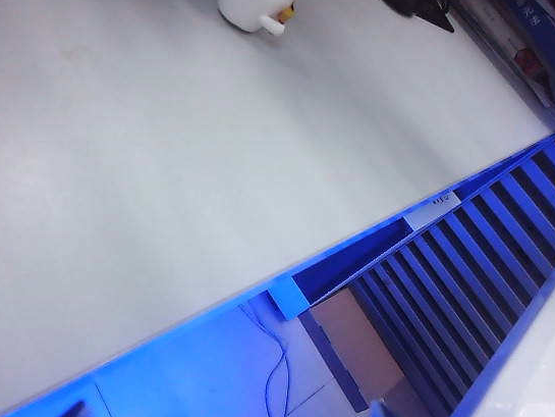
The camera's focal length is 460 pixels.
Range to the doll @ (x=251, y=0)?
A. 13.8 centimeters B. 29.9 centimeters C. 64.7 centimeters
B
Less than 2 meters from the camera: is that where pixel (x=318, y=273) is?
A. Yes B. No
A
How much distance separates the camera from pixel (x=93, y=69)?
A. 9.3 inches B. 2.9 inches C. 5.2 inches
A
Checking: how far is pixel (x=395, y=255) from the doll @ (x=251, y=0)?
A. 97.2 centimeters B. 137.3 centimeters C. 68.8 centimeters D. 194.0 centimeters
A
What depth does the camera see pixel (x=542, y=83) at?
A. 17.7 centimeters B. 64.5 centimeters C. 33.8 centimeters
B
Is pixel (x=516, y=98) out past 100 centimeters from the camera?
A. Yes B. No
B
